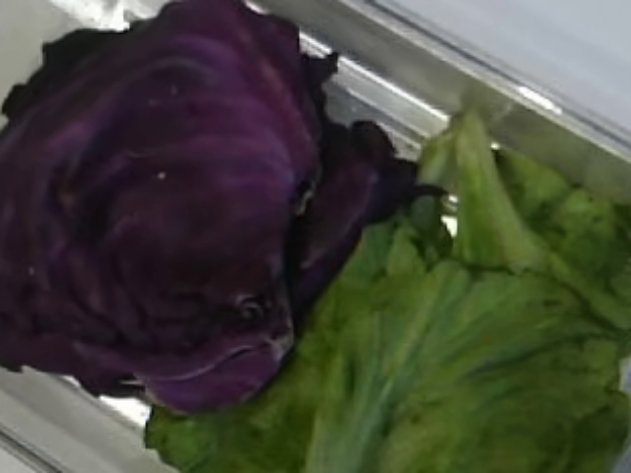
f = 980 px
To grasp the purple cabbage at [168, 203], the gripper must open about 99 millimeters.
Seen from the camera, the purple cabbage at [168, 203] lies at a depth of 240 millimeters.
